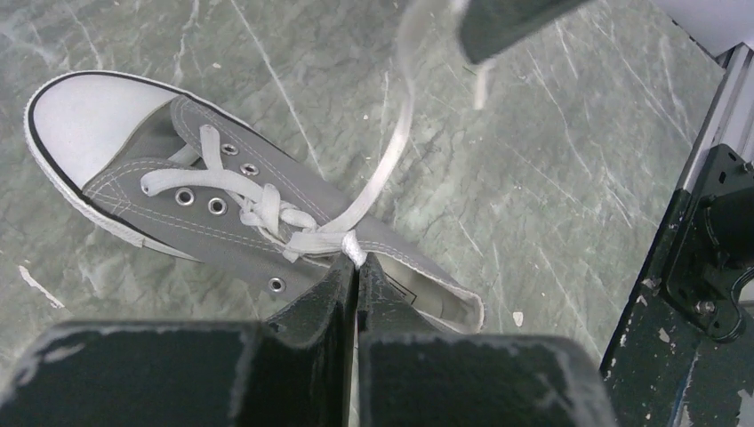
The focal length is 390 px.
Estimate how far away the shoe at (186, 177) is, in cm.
18.9
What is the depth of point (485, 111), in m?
0.319
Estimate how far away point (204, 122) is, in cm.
20.5
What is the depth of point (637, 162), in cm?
35.5
